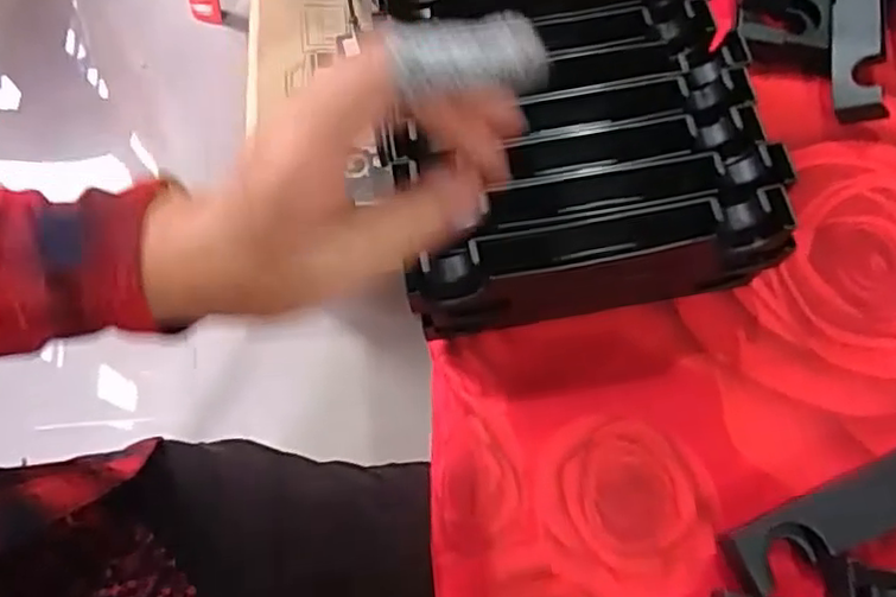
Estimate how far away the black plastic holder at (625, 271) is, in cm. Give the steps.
Edge pixels: (408, 289), (793, 222)
Real span ≈ 21.3 cm
Span in the image = √((793 - 408)² + (289 - 222)²) = 391 px
Focal length ≈ 750 px
Distance = focal length × real span / span in the image = 750 × 21.3 / 391 = 40.9 cm
